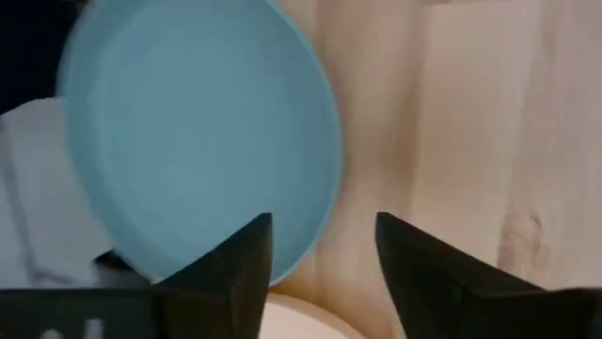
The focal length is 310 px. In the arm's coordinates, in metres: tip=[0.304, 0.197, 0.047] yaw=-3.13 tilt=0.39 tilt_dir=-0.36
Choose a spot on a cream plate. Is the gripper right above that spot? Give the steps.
Cream plate: pixel (301, 324)
Where the gripper would land: (355, 188)
Offset right in the image ≈ -0.025 m
Offset up in the image ≈ -0.080 m
Image right, in the arm's axes = (cos(yaw), sin(yaw)) = (cos(-3.13), sin(-3.13)) = (-1.000, -0.012)
Image up, in the arm's axes = (-sin(yaw), cos(yaw)) = (0.012, -1.000)
Move = offset right × image right + offset up × image up = -0.025 × (-1.000, -0.012) + (-0.080) × (0.012, -1.000) = (0.024, 0.080) m
New position = tip + move = (0.304, 0.197) + (0.024, 0.080) = (0.328, 0.277) m
Distance to move = √(0.024² + 0.080²) = 0.084 m
Lined up (within 0.02 m)? 0.084 ≥ 0.02, so no
